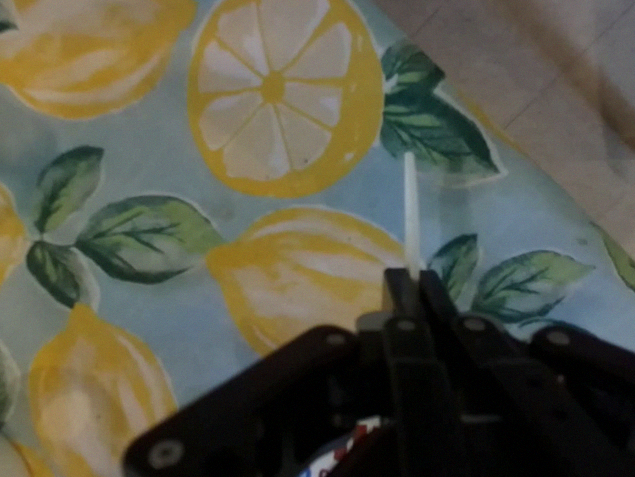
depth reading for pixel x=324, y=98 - 183 mm
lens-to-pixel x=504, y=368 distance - 102 mm
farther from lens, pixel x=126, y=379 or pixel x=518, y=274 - pixel x=126, y=379
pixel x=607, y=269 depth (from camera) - 178 mm
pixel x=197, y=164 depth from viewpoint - 192 mm
